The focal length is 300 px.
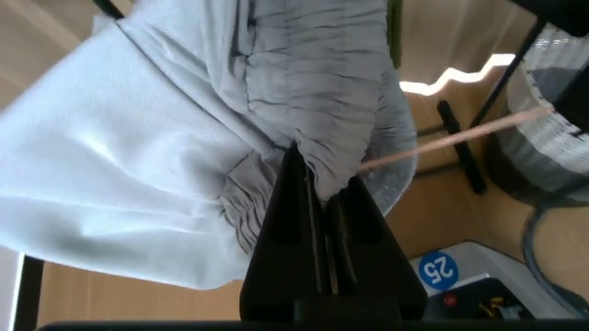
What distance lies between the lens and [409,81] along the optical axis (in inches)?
42.35

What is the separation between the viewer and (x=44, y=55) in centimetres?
67.6

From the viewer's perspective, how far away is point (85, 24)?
628 millimetres

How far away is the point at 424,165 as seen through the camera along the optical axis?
1.111 meters
